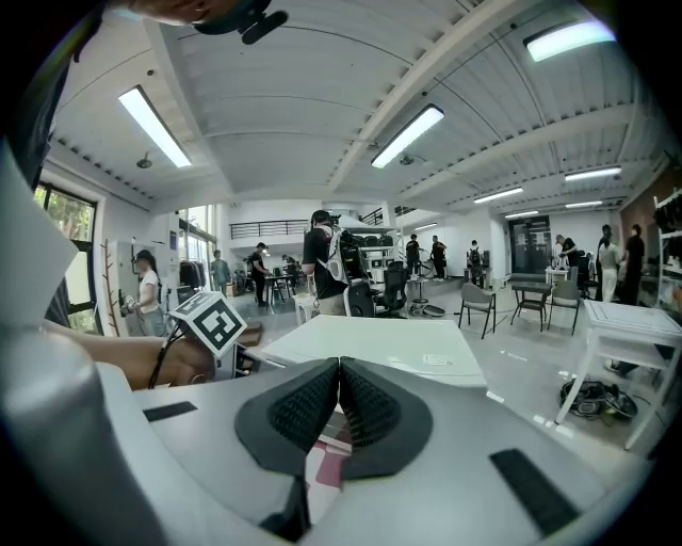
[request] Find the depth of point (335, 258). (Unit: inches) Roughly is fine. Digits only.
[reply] 47
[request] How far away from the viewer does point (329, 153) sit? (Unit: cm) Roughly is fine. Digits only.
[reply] 211
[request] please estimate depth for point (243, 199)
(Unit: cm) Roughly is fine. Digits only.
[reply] 263
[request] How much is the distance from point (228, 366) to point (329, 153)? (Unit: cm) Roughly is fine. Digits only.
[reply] 280
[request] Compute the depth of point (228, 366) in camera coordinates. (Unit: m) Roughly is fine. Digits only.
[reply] 0.18
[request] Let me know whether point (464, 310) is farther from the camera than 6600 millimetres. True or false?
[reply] false
